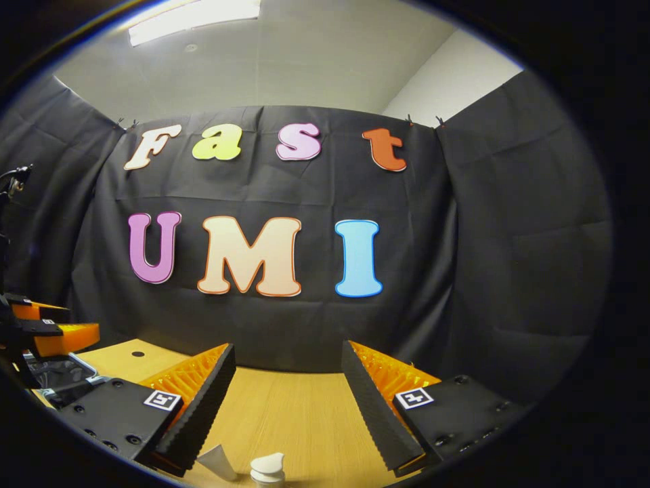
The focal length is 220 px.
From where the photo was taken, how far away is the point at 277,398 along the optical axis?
19.10 inches

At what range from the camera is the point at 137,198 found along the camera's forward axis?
2.161 ft

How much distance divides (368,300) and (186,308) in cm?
66.5

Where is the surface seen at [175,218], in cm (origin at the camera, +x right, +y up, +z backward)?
(-55.2, 11.5, -66.2)

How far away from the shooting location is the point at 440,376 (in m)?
0.68

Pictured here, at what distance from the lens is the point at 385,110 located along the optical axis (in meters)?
2.06

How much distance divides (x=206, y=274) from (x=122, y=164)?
868 millimetres

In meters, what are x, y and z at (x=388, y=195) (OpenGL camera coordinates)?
(0.269, 0.225, -0.848)

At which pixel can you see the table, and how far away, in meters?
[290, 407], 0.447 meters

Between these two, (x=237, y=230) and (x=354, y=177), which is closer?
(x=237, y=230)

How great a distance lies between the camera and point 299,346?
686 millimetres

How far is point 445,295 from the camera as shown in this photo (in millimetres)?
804

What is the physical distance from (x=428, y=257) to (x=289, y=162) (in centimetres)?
72.0

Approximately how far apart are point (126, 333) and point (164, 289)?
37.8 centimetres

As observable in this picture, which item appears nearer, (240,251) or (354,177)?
(240,251)

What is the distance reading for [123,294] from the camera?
579 mm

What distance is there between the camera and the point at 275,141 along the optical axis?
84.8 centimetres
